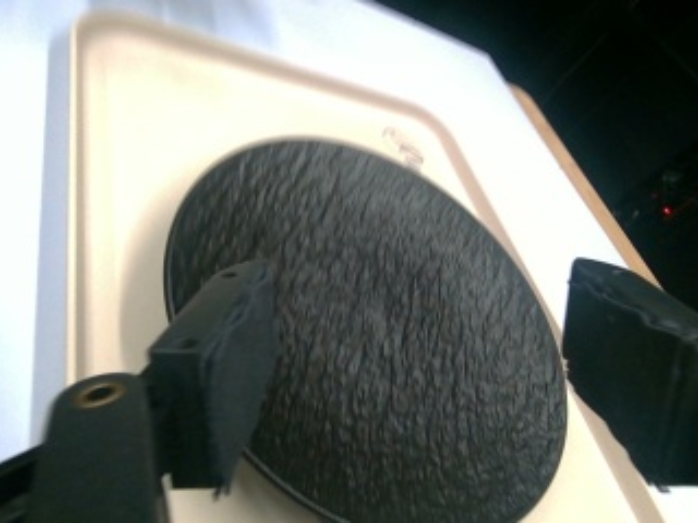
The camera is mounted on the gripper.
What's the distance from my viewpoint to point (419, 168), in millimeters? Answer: Point (419, 168) is at a depth of 348 millimeters.
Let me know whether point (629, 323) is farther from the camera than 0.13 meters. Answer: no
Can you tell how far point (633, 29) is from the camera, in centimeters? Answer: In camera coordinates, point (633, 29) has a depth of 118.0 centimeters.
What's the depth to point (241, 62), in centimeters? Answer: Point (241, 62) has a depth from the camera of 31.0 centimeters.
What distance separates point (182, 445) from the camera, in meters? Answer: Point (182, 445) appears at a camera distance of 0.071 meters.
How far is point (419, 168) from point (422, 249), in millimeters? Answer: The straight-line distance between point (419, 168) and point (422, 249) is 100 millimeters.
